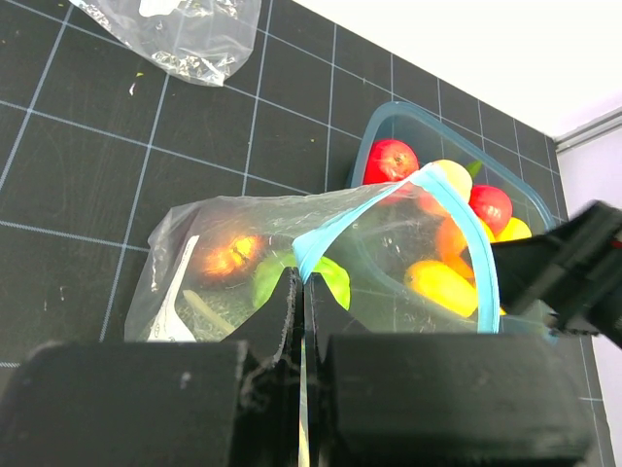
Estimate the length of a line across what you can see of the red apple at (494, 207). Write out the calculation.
Physical span ≈ 6.9 cm
Edges: (474, 186), (508, 223)
Span in the image = sqrt((508 - 474)^2 + (223 - 186)^2) = 50 px
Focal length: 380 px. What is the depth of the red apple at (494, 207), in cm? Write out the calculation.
Depth = focal length * physical span / span in the image = 380 * 6.9 / 50 = 52.4 cm
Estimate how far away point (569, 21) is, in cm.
58.8
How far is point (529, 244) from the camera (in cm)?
29.2
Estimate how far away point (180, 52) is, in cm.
41.2
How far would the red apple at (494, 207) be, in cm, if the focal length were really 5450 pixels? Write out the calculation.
Depth = focal length * physical span / span in the image = 5450 * 6.9 / 50 = 752.1 cm
